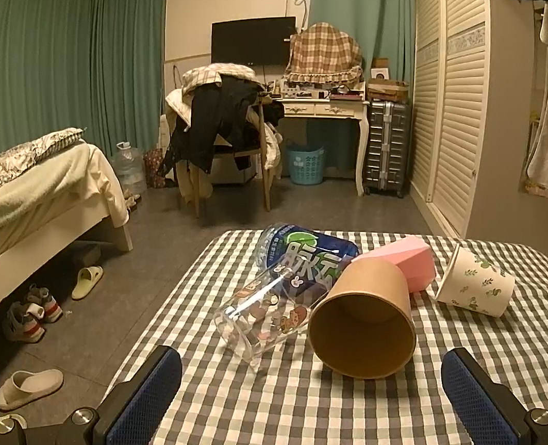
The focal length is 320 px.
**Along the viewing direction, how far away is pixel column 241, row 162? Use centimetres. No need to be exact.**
about 233 cm

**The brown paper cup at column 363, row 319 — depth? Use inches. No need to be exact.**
about 12 in

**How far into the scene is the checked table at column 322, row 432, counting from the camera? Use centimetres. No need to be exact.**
about 19 cm

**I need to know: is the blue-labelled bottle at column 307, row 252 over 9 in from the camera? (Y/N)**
Y

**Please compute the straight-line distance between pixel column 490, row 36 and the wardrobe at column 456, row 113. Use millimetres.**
about 607 mm

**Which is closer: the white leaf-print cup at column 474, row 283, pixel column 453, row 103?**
the white leaf-print cup at column 474, row 283

